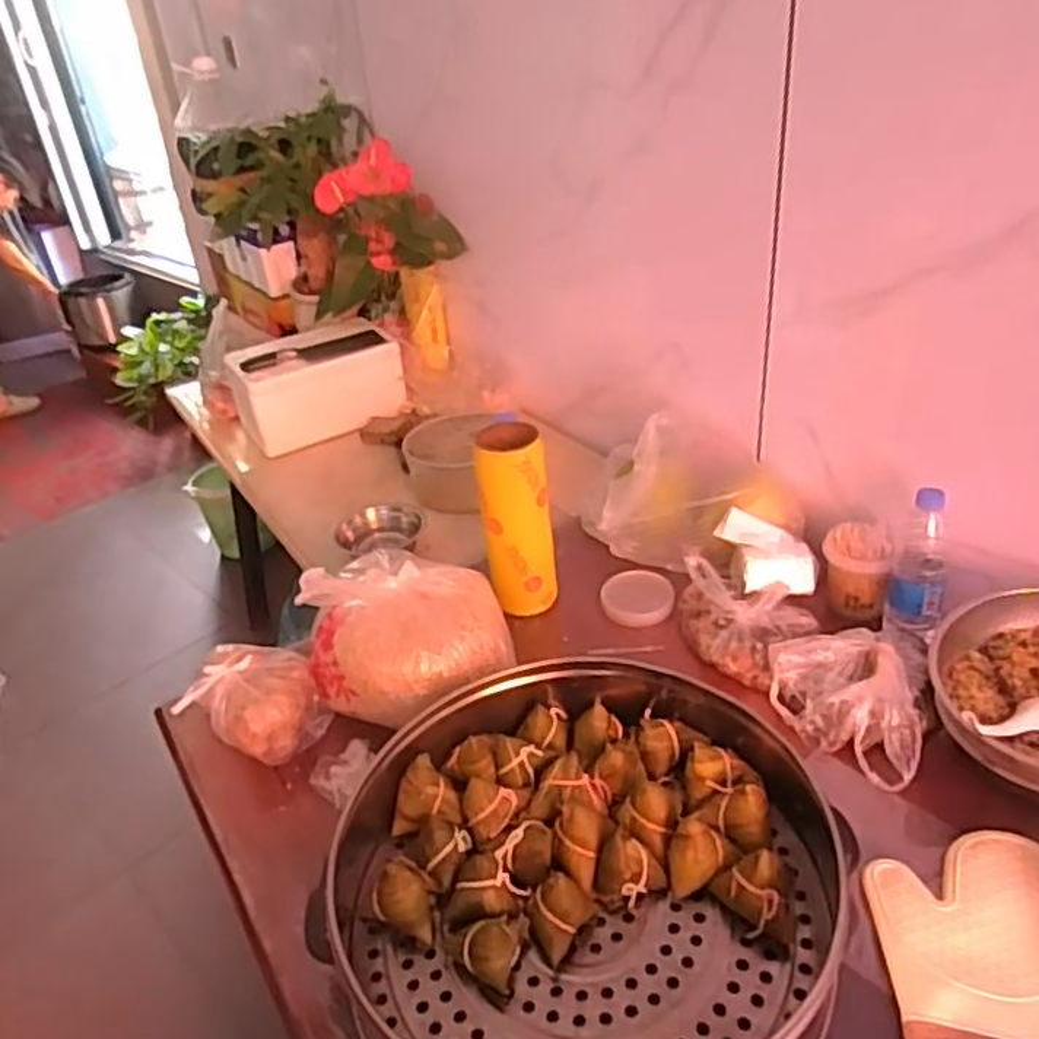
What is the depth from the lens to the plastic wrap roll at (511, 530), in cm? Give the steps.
Opposite edges: (504, 421), (529, 618)
Physical span parallel to the image plane ≈ 27.9 cm
Span in pixels = √((529 − 504)² + (618 − 421)²) = 199 px
Focal length ≈ 860 px
Depth = focal length × physical span / span in pixels = 860 × 27.9 / 199 = 120.6 cm
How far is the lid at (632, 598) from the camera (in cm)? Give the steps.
Opposite edges: (599, 598), (675, 598)
Physical span parallel to the image plane ≈ 11.0 cm
Span in pixels = 675 − 599 = 76 px
Depth = focal length × physical span / span in pixels = 860 × 11.0 / 76 = 124.5 cm
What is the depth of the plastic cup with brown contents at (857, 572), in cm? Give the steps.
Opposite edges: (857, 521), (857, 624)
Physical span parallel to the image plane ≈ 14.1 cm
Span in pixels = 624 − 521 = 103 px
Depth = focal length × physical span / span in pixels = 860 × 14.1 / 103 = 117.7 cm
